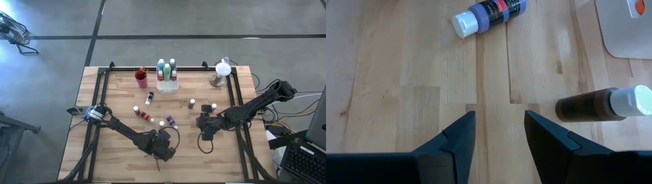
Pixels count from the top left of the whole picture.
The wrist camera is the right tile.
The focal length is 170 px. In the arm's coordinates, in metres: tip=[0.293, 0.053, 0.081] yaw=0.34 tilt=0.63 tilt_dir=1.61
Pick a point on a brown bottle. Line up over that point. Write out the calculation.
Brown bottle: at (603, 105)
Going straight down, the gripper lands at: (480, 124)
Offset right in the image ≈ 0.111 m
Offset up in the image ≈ 0.016 m
Image right, in the arm's axes = (cos(yaw), sin(yaw)) = (cos(0.34), sin(0.34)) = (0.943, 0.333)
Image up, in the arm's axes = (-sin(yaw), cos(yaw)) = (-0.333, 0.943)
Move = offset right × image right + offset up × image up = 0.111 × (0.943, 0.333) + 0.016 × (-0.333, 0.943) = (0.099, 0.052) m
Goal = tip + move = (0.293, 0.053) + (0.099, 0.052) = (0.392, 0.105) m
Length of the move = √(0.099² + 0.052²) = 0.112 m
Lined up to begin with (within 0.02 m)? 0.112 ≥ 0.02, so no
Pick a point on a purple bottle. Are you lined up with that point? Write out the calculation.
Purple bottle: at (489, 15)
Going straight down, the gripper lands at: (480, 124)
Offset right in the image ≈ 0.004 m
Offset up in the image ≈ 0.126 m
Image right, in the arm's axes = (cos(yaw), sin(yaw)) = (cos(0.34), sin(0.34)) = (0.943, 0.333)
Image up, in the arm's axes = (-sin(yaw), cos(yaw)) = (-0.333, 0.943)
Move = offset right × image right + offset up × image up = 0.004 × (0.943, 0.333) + 0.126 × (-0.333, 0.943) = (-0.038, 0.120) m
Goal = tip + move = (0.293, 0.053) + (-0.038, 0.120) = (0.255, 0.173) m
Length of the move = √((-0.038)² + 0.120²) = 0.126 m
Lined up (within 0.02 m)? 0.126 ≥ 0.02, so no
